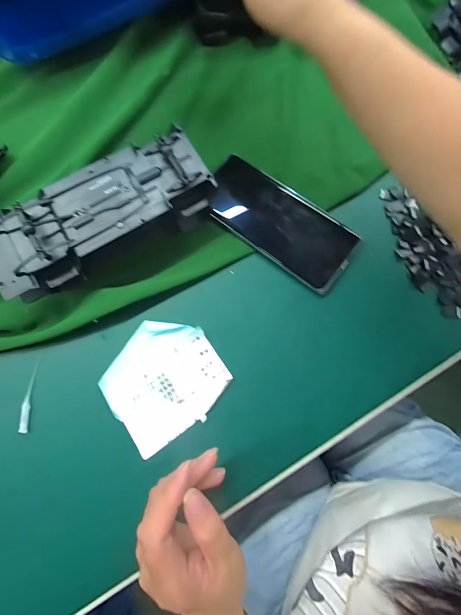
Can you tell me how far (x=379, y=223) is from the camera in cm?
32.7

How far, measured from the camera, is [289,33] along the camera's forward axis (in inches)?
7.57

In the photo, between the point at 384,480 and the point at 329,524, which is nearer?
the point at 329,524

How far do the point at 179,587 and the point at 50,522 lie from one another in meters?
0.220

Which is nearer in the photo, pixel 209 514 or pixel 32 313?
pixel 209 514

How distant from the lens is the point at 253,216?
1.010 feet

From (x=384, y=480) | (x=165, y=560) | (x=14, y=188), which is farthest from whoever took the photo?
(x=384, y=480)

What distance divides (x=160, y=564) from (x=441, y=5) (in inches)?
24.02

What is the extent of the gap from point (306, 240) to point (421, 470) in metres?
0.305

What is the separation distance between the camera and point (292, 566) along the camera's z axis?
1.197 ft

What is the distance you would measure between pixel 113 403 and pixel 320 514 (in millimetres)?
262

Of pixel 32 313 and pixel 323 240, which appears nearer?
pixel 32 313

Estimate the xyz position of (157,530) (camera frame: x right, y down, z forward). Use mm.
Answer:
(-43, 123, 187)

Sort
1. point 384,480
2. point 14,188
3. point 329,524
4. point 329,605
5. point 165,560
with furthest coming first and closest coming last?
point 384,480 > point 329,524 > point 14,188 > point 329,605 > point 165,560

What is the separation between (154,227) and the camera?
0.940ft

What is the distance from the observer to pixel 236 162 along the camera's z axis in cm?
31.5

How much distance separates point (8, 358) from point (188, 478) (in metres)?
0.199

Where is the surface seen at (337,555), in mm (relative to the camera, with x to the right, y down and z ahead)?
(81, 192, 279)

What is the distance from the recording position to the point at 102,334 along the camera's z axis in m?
0.284

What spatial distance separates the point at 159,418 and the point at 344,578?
0.180 m

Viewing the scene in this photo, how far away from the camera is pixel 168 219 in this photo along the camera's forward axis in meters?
0.287

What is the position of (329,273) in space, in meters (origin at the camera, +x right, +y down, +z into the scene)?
(0.091, -0.035, 0.300)

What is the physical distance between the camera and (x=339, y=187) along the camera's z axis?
0.327 metres
